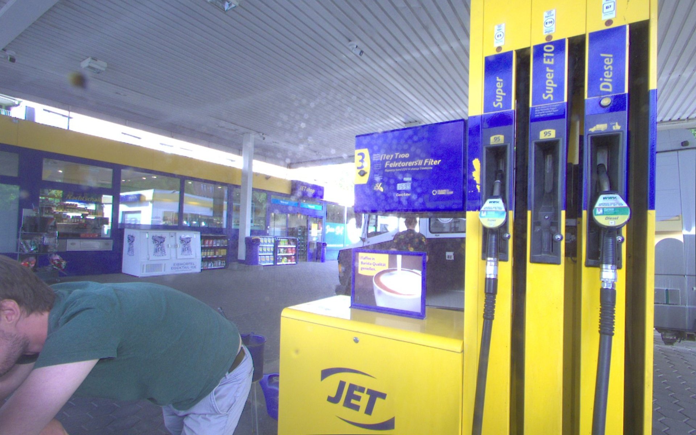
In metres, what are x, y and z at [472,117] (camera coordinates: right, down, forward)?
(0.41, -0.34, 1.19)

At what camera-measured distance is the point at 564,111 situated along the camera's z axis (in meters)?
1.10

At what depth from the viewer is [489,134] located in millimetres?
1385

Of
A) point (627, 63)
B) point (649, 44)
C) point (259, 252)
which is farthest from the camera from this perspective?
point (259, 252)

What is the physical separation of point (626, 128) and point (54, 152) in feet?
35.9

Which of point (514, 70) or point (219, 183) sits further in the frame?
point (219, 183)

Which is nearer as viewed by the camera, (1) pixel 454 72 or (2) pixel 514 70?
(1) pixel 454 72

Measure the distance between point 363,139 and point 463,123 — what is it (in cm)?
41

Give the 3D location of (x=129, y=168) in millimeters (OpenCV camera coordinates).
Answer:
(-6123, -1505, 9979)

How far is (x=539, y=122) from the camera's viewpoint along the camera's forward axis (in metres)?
1.29

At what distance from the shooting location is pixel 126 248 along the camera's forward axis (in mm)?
9758

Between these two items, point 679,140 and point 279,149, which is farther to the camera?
point 279,149

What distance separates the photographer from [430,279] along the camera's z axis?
17.9 feet

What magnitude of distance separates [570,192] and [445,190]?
39 centimetres

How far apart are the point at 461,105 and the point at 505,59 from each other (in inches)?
7.3

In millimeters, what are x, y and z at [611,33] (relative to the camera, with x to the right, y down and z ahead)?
(746, -518, 1008)

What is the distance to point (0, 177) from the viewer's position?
25.5 ft

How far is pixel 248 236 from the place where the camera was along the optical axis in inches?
482

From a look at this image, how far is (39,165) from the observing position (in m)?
8.33

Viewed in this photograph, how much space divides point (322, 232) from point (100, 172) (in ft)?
31.2

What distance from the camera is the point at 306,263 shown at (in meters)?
15.6

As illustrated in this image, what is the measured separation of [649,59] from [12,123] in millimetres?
10852

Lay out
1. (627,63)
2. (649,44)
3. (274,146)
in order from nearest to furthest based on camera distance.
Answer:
(649,44) → (627,63) → (274,146)
